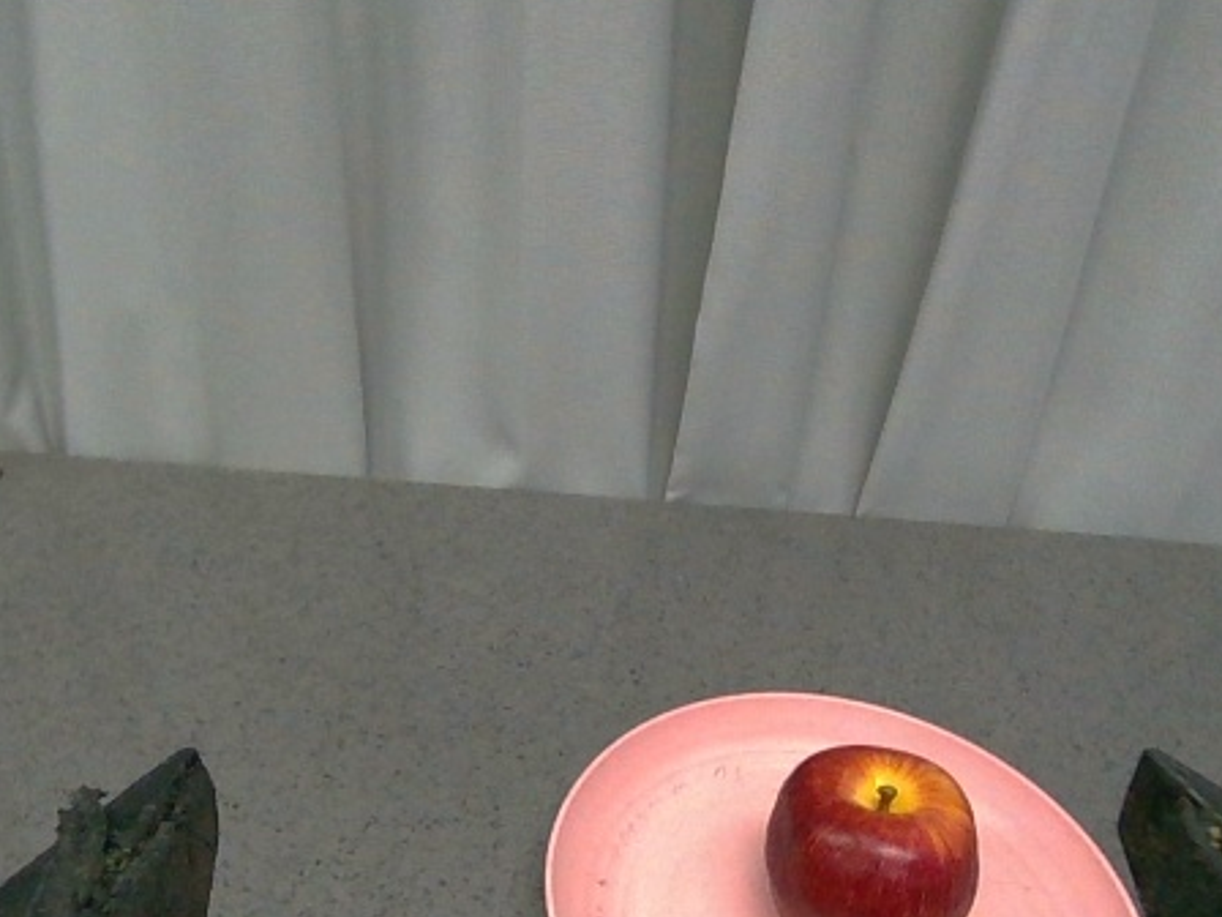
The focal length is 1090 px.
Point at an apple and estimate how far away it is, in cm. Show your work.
Location: (871, 831)
Edge pixels: (767, 861), (977, 861)
Size in the image = 977 - 767 = 210 px
Physical size ~ 7.3 cm
Distance from the camera = focal length * physical size / size in the image = 1090 * 7.3 / 210 = 37.9 cm
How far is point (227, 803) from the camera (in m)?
0.484
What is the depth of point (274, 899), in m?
0.440
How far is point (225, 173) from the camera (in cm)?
64.2
